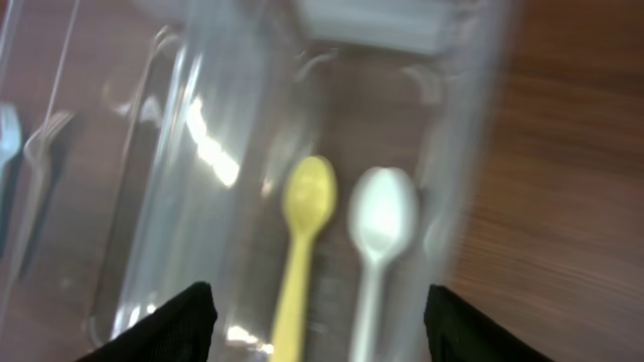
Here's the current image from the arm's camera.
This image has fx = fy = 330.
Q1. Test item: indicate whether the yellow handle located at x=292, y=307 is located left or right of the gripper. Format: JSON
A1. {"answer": "left"}

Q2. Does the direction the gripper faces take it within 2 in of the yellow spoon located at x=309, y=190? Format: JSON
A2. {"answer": true}

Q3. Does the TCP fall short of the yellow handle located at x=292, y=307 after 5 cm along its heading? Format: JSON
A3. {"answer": true}

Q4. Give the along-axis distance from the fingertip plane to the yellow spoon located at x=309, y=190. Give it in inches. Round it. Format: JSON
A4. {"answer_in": 5}

